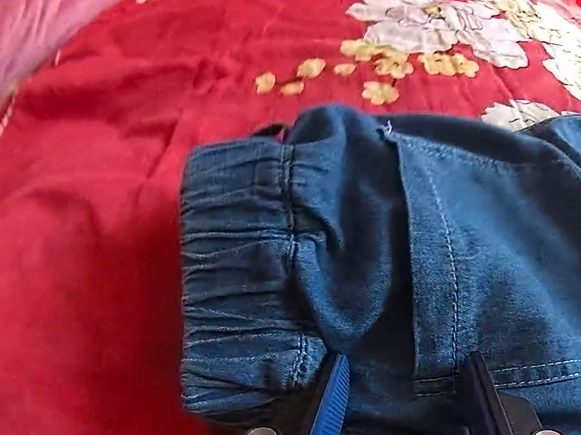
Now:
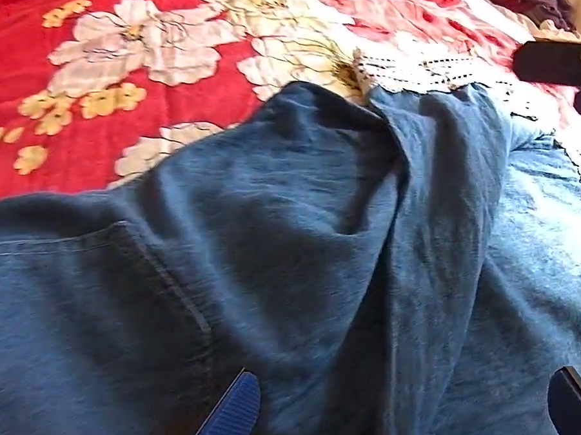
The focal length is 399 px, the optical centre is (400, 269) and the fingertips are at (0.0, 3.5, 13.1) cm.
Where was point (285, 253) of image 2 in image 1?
out of view
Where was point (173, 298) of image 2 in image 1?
out of view
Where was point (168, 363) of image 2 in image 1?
out of view
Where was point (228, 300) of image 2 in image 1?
out of view
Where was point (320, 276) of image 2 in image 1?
out of view
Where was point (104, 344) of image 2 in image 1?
[547, 250]
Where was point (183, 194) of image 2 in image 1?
[578, 154]
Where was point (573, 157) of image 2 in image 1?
out of view
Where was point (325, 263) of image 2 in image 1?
out of view
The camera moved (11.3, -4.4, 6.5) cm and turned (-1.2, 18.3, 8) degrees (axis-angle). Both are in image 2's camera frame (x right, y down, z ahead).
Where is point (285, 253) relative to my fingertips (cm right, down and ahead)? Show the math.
Match in image 1: out of view, so can't triangulate
Estimated depth ≈ 14.2 cm
Right of the camera = (x - centre x) * depth / focal length = (285 - 400) * 14.2 / 399 = -4.1 cm
Down from the camera = (y - centre y) * depth / focal length = (253 - 269) * 14.2 / 399 = -0.6 cm
From the fingertips = (right, down, depth) - fingertips = (-4.1, -0.6, 14.2) - (0.0, 3.5, 13.1) = (-4.1, -4.1, 1.1) cm
Would closing now pinch that exact spot? no
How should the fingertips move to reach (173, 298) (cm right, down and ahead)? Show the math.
Match in image 1: out of view, so can't triangulate
Estimated depth ≈ 11.7 cm
Right of the camera ≈ -7.6 cm
Down from the camera ≈ 1.0 cm
From the fingertips = (right, down, depth) - fingertips = (-7.6, 1.0, 11.7) - (0.0, 3.5, 13.1) = (-7.6, -2.5, -1.4) cm
Would closing now pinch that exact spot? no
